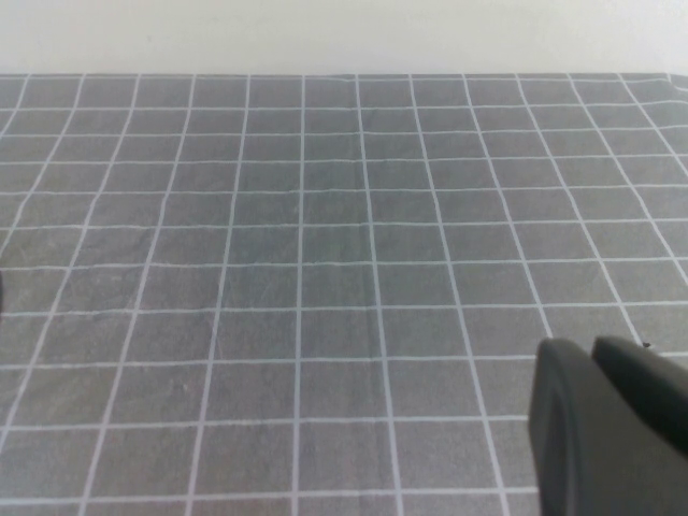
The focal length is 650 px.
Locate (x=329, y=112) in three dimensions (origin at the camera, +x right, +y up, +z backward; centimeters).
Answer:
(-0.5, 12.4, -52.5)

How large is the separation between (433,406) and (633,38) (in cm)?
40.1

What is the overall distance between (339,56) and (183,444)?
1.199ft

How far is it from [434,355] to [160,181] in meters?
0.230

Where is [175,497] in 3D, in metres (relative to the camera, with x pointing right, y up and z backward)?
(-0.071, -0.104, -0.293)

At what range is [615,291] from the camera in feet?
1.278

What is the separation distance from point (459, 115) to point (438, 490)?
32.4cm

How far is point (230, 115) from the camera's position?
518 mm

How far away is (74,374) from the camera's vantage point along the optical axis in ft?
1.112

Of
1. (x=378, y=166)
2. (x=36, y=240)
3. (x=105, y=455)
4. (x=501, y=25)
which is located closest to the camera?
(x=105, y=455)

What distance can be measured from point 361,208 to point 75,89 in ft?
0.901

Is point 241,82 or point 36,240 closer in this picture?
point 36,240

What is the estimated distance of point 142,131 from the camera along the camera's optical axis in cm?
49.8

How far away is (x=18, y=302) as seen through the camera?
373 mm

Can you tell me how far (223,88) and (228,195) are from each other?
144 millimetres

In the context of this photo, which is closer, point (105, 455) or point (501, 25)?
point (105, 455)

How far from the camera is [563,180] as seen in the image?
18.41 inches

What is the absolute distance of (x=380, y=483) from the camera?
301 mm

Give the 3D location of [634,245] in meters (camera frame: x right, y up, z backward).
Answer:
(0.192, 0.013, -0.419)

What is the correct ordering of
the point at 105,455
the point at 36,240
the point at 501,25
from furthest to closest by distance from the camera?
the point at 501,25, the point at 36,240, the point at 105,455

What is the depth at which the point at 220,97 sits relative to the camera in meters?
0.536

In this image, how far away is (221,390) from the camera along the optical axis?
33.3 centimetres

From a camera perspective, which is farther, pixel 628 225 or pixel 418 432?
pixel 628 225
